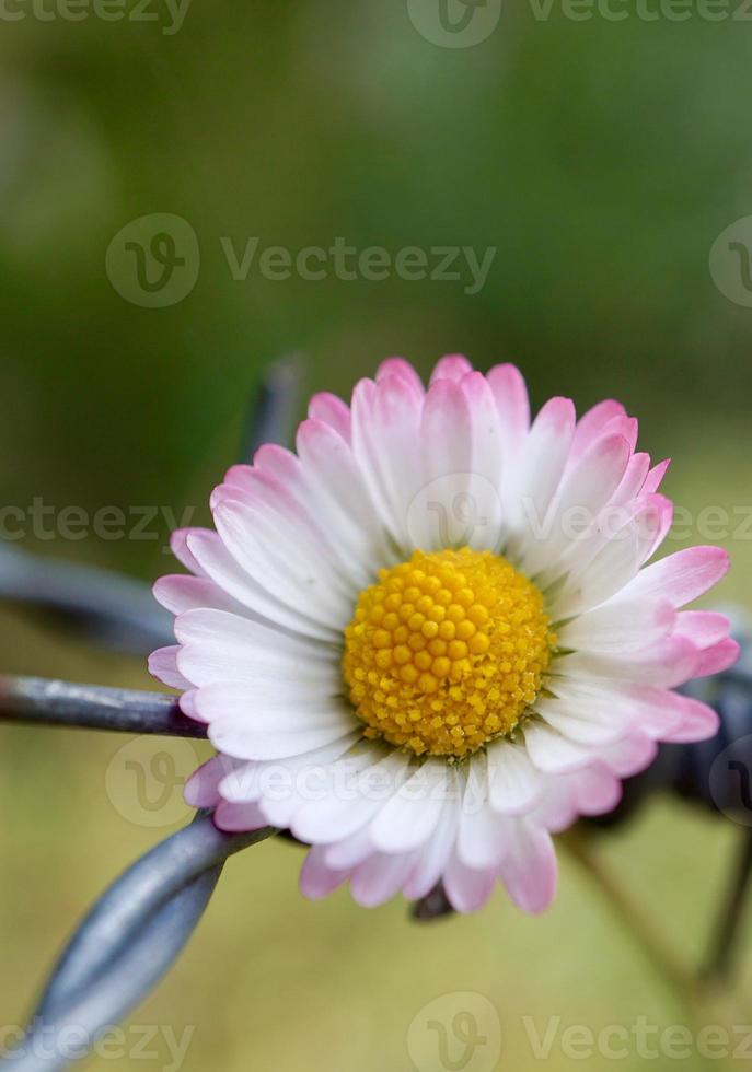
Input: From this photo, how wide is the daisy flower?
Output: 0.024 metres.
